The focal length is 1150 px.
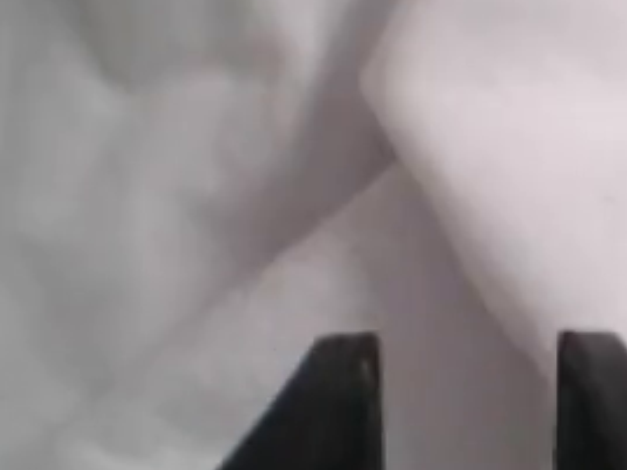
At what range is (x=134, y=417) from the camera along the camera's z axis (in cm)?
23.0

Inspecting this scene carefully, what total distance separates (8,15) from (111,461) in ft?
0.284

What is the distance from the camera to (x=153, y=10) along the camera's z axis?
0.220m

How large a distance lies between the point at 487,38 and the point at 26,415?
115 mm

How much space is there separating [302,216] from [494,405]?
0.052 meters

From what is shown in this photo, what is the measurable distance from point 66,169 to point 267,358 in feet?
0.172

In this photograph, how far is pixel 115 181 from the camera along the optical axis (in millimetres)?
225

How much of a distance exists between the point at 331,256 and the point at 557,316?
4.5 centimetres

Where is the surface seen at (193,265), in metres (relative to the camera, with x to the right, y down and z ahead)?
(-0.023, 0.006, 0.228)

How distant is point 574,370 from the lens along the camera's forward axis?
0.105 metres

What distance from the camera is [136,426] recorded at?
23.0cm

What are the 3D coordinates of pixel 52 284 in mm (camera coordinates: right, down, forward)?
(-49, 9, 230)

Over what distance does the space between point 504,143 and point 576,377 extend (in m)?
0.111

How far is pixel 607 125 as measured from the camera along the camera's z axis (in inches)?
8.33

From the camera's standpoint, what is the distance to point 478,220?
0.211 metres

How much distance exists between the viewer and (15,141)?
229 mm

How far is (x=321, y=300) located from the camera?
0.223 meters

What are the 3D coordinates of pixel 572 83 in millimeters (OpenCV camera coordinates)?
(48, -28, 212)
